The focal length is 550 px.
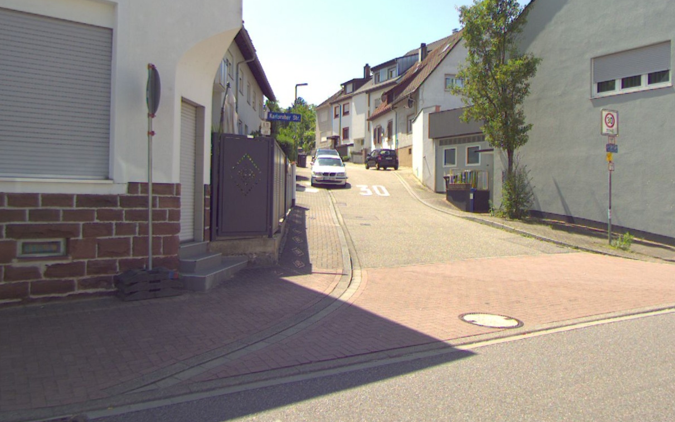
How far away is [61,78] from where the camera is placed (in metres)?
7.02

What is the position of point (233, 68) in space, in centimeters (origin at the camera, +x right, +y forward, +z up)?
(-555, 2861, 726)

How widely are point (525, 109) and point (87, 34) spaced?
16265mm

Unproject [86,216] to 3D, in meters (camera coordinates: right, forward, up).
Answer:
(-3.29, 7.08, -0.06)

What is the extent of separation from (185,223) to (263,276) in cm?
155

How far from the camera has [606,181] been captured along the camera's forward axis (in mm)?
17430

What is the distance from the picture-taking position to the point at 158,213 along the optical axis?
770cm

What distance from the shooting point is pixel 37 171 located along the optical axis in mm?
6963

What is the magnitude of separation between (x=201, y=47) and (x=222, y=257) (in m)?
3.37

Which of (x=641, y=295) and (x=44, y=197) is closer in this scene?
(x=44, y=197)

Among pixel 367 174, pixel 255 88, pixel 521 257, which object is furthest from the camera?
pixel 255 88

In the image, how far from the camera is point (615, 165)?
1716 centimetres

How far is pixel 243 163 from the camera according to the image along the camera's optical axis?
10177 mm

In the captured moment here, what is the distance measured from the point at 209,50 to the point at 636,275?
8.43 meters

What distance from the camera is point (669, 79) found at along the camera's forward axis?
1576cm

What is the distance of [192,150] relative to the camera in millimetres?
8977

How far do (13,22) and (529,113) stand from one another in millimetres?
17097

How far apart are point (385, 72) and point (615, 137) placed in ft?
146

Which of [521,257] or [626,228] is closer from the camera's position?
[521,257]

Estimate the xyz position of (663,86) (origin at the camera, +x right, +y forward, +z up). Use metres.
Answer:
(9.29, 15.90, 3.42)

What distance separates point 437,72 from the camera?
39.3m

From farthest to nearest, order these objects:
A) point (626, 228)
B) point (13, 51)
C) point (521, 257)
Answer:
point (626, 228) → point (521, 257) → point (13, 51)

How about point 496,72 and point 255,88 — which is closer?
point 496,72
